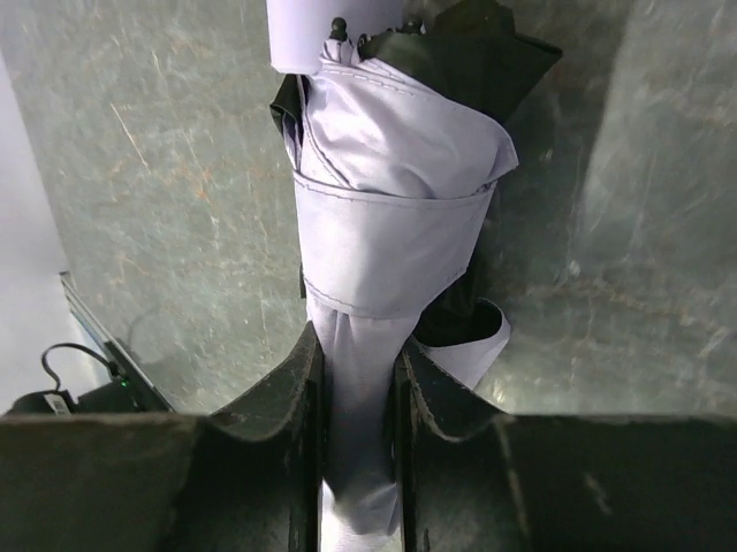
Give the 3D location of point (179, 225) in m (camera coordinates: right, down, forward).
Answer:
(-0.136, -0.038, 0.326)

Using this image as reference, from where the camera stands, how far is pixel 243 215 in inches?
10.11

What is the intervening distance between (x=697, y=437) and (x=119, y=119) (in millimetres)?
396

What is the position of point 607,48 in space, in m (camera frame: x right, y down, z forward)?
(0.058, -0.056, 0.108)

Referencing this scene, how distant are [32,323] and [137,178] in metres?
0.571

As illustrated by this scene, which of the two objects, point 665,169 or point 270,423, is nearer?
point 270,423

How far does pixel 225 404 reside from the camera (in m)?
0.384

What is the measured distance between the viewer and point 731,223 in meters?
0.103

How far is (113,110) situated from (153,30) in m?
0.111

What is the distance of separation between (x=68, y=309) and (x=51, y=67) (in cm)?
50.4

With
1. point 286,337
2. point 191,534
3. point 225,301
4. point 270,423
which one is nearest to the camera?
point 191,534

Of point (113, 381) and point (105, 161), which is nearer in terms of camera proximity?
point (105, 161)

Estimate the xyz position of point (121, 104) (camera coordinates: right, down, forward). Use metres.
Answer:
(-0.180, -0.128, 0.329)

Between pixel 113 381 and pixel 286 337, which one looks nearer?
pixel 286 337

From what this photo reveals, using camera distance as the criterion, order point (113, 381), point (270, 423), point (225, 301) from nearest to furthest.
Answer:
point (270, 423) → point (225, 301) → point (113, 381)

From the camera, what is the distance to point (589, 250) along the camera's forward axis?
5.02 inches

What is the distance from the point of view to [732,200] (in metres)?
0.101

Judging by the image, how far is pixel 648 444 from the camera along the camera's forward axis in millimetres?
33

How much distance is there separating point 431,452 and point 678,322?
0.304ft

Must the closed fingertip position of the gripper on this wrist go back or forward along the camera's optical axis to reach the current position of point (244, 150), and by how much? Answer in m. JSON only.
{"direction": "forward", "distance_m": 0.084}

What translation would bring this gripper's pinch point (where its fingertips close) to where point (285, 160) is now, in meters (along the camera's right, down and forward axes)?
(-0.036, -0.073, 0.063)

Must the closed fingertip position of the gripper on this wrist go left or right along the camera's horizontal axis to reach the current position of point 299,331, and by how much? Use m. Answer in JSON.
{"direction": "left", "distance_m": 0.035}

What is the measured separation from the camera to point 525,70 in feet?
0.323

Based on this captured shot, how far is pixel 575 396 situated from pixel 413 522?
0.277 feet

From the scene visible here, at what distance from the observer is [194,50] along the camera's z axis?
0.775 ft

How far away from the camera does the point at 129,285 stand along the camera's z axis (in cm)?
47.3

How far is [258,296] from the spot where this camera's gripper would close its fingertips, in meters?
0.141
